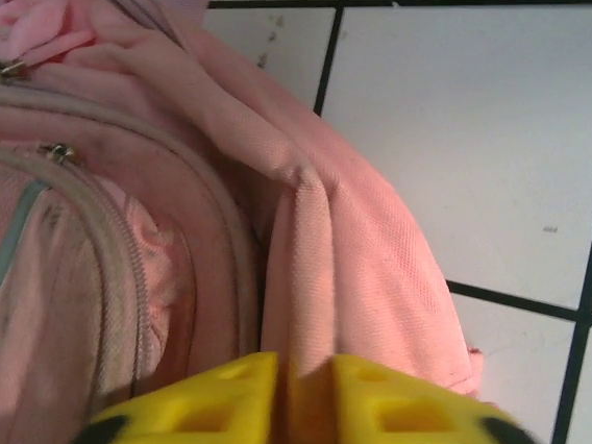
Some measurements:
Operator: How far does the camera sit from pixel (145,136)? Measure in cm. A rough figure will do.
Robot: It's roughly 13cm from the lens.
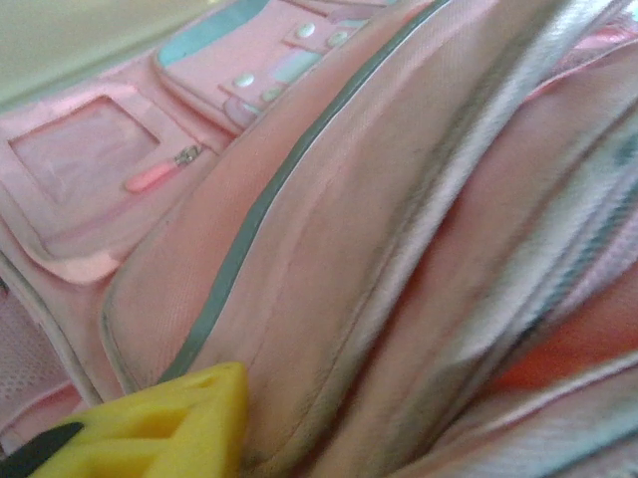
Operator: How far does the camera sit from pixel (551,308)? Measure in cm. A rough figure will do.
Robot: It's roughly 7cm from the lens.
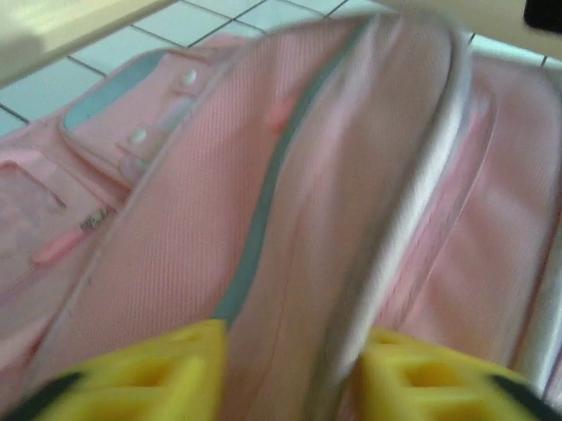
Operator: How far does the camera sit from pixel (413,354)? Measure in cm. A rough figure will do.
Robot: It's roughly 7cm from the lens.
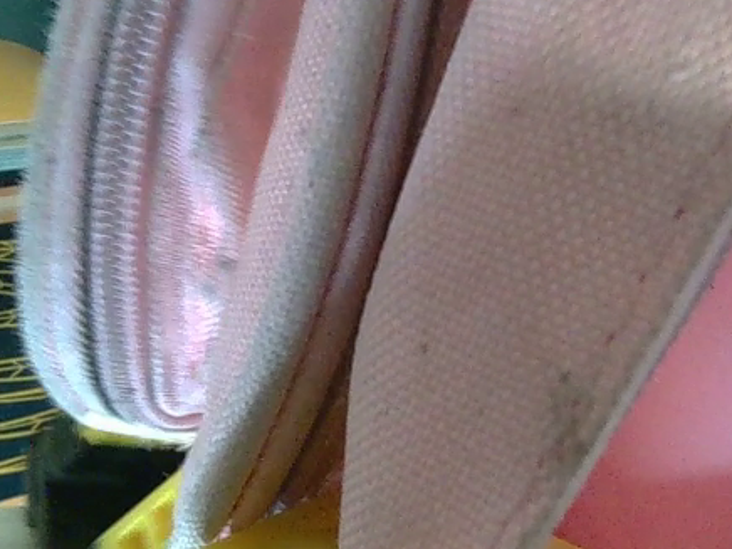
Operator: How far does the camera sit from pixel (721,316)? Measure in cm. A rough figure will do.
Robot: It's roughly 21cm from the lens.
